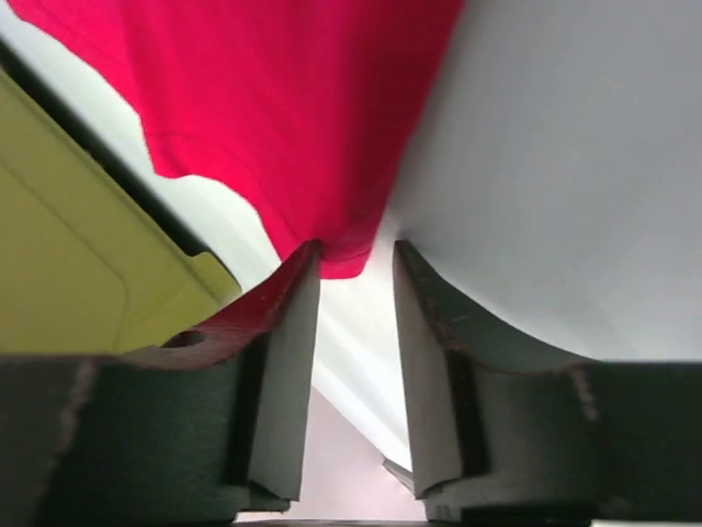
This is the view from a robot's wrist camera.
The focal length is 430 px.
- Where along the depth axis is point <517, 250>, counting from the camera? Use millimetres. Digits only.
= 116
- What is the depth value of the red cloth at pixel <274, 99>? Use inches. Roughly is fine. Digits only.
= 6
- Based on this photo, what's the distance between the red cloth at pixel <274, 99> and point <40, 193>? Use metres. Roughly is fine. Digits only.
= 0.31
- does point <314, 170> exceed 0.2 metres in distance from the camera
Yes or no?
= No.
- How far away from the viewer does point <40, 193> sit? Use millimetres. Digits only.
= 351
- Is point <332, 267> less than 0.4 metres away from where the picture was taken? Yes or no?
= Yes.
